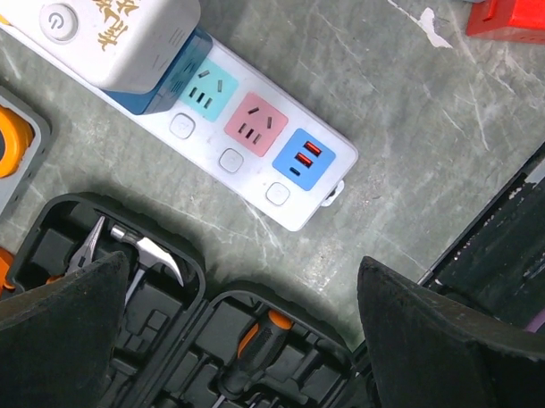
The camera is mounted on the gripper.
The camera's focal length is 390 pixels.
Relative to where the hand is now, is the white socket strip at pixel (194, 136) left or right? Left
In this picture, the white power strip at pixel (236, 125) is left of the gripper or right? Left
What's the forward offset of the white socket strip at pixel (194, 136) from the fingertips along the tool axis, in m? 0.137 meters
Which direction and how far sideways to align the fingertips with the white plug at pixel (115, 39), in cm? 4.9 centimeters left
